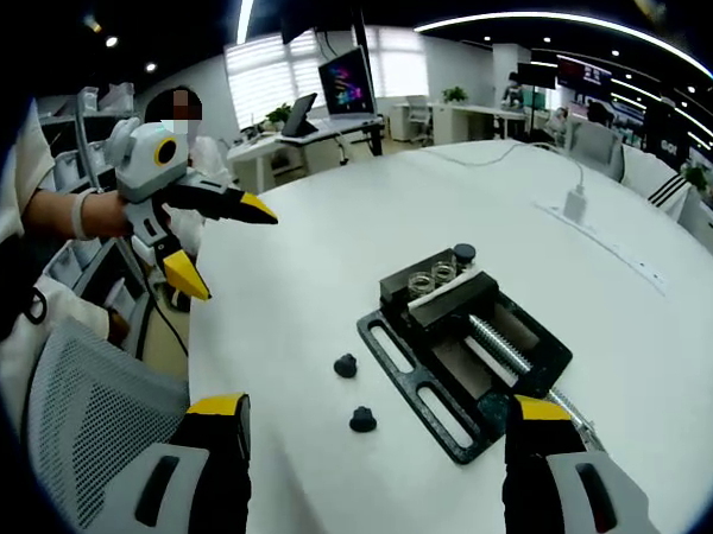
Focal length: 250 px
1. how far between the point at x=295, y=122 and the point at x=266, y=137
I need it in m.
1.992 metres
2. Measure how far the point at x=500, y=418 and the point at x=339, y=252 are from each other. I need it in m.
0.262 metres
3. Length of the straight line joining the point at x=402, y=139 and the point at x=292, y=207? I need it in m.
4.132 metres
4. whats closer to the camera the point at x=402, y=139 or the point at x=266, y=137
The point at x=266, y=137
